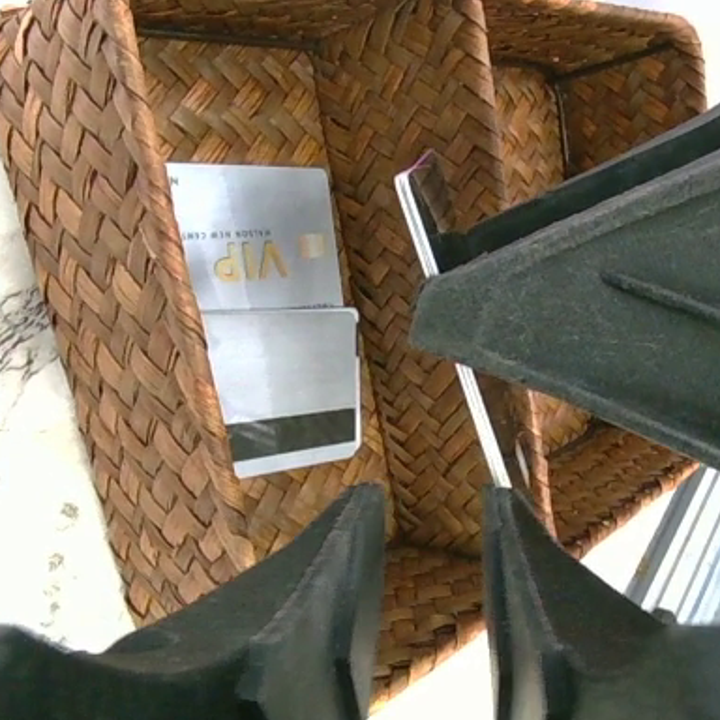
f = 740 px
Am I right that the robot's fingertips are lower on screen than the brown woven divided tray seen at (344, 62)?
Yep
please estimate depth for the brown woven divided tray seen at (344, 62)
9.7in
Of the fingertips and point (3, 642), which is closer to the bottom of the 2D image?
Point (3, 642)
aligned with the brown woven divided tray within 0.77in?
Nope
